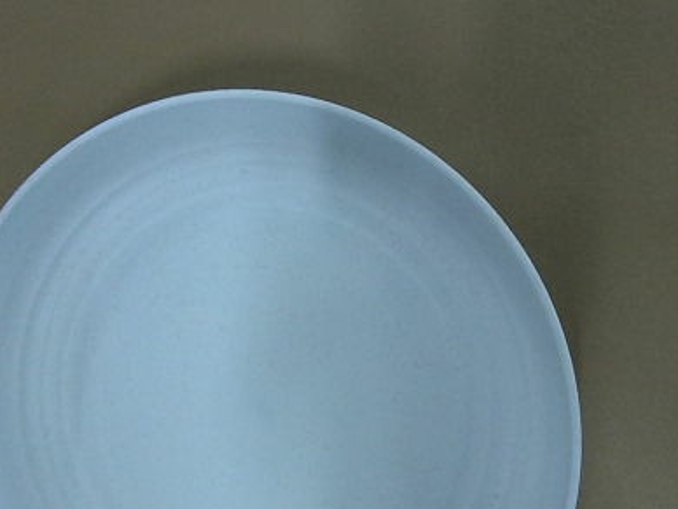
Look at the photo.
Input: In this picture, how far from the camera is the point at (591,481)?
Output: 0.284 m
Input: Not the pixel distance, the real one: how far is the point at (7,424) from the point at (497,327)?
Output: 0.188 m
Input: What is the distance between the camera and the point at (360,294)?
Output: 0.293 m
